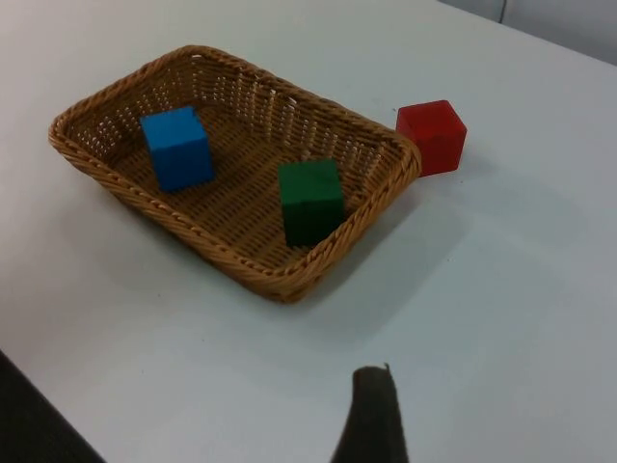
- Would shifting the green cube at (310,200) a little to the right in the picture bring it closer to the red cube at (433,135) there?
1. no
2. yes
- 2. yes
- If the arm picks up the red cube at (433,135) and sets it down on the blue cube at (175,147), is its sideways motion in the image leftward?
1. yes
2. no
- 1. yes
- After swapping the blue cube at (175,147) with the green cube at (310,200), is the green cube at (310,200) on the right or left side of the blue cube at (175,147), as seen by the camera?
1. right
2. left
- 2. left
